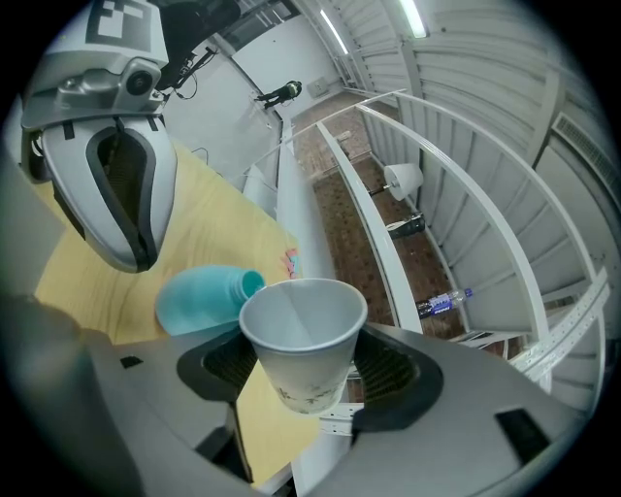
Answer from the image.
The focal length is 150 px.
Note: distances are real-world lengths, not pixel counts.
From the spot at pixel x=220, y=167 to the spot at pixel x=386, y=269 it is 187 centimeters.
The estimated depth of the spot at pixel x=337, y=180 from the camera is 165 centimeters.
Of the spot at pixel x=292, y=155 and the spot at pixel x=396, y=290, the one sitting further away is the spot at pixel x=292, y=155.
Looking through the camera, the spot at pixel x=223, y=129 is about 159 centimeters away.
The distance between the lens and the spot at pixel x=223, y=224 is 26 centimeters.
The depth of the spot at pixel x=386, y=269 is 41 centimeters.
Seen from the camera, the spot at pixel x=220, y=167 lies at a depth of 141 centimeters.
